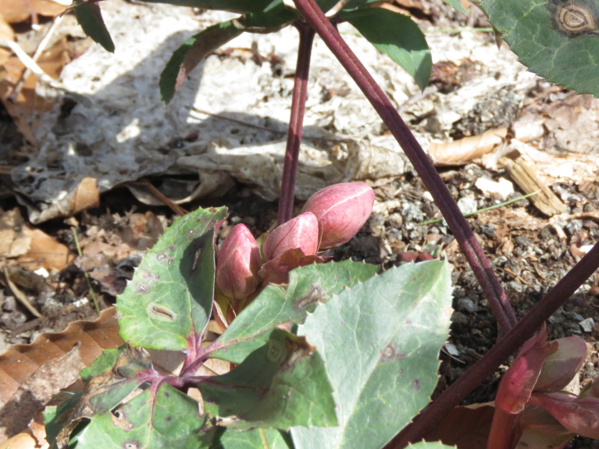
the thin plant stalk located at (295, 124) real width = 0.5 cm.
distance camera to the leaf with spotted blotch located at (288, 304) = 21.5 cm.
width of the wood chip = 0.9 cm.
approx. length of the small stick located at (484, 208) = 5.7 cm.
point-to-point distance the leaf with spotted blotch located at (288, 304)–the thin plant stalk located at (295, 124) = 9.6 cm.
